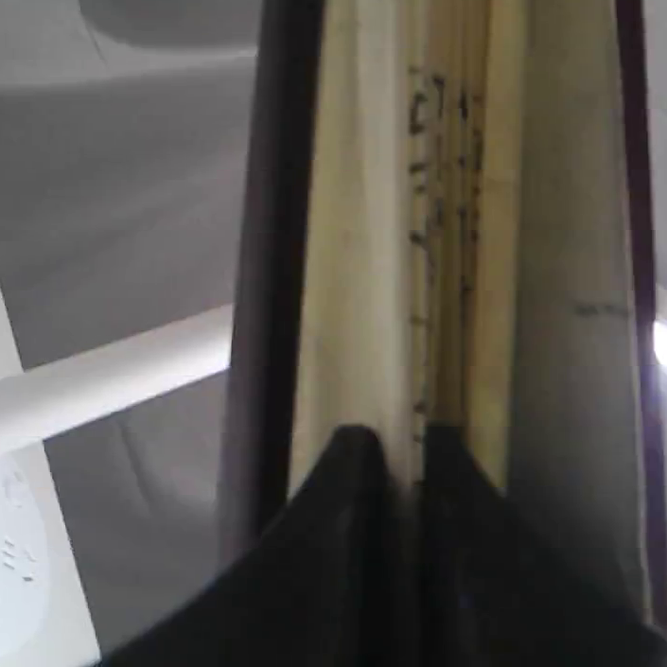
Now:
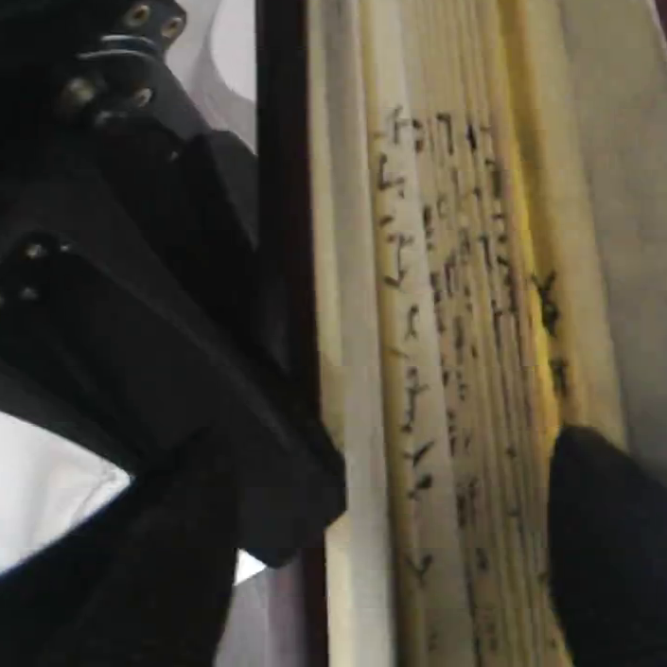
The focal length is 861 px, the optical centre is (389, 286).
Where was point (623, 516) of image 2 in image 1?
on the gripper
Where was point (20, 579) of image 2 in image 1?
on the gripper
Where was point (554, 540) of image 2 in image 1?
on the gripper
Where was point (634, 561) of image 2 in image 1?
on the gripper
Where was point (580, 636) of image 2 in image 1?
on the gripper
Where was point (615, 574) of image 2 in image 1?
on the gripper
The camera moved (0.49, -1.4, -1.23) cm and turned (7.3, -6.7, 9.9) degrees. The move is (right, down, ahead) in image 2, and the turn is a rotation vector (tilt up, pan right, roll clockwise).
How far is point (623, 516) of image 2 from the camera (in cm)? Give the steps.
Same point in image 1: it moves with the camera, so can't triangulate
Depth ≈ 9.0 cm
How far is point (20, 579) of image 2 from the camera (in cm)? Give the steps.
Same point in image 1: it moves with the camera, so can't triangulate
Depth ≈ 7.7 cm
